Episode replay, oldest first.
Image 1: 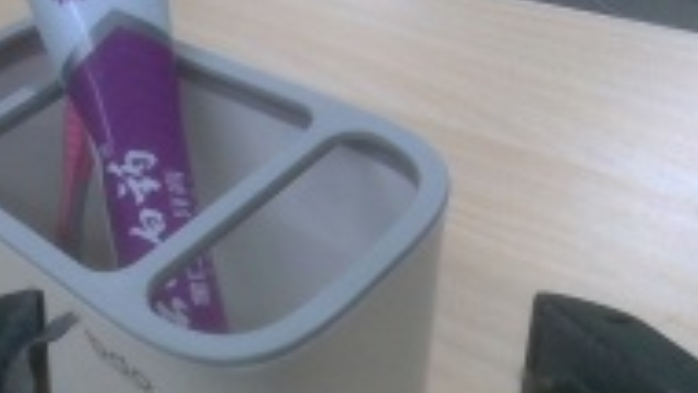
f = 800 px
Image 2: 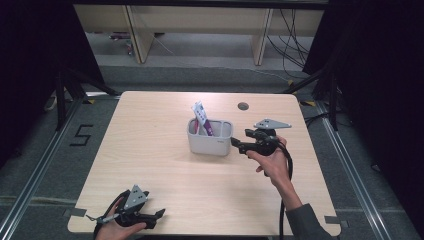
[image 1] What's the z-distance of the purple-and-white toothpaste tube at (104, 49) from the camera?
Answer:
19.5 cm
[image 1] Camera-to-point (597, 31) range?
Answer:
43.2 cm
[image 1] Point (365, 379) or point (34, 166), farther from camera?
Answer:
point (34, 166)
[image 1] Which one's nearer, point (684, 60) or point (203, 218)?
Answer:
point (203, 218)
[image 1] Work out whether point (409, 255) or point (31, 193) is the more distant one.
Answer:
point (31, 193)
